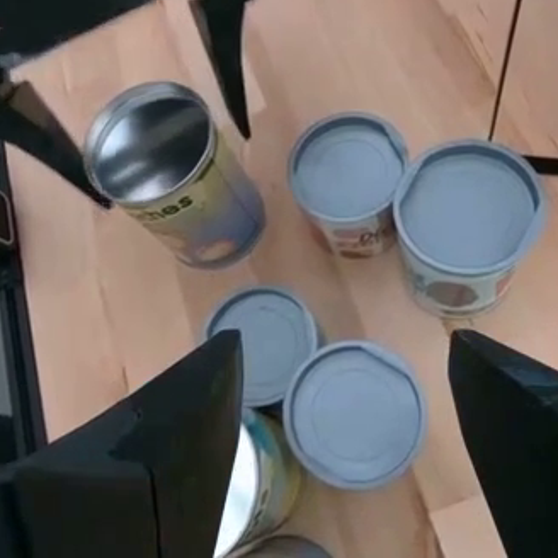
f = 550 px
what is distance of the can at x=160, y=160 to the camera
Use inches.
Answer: 10.3 in.
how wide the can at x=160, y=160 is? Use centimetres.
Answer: 5.9 cm.
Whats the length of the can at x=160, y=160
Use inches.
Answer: 4.4 in.
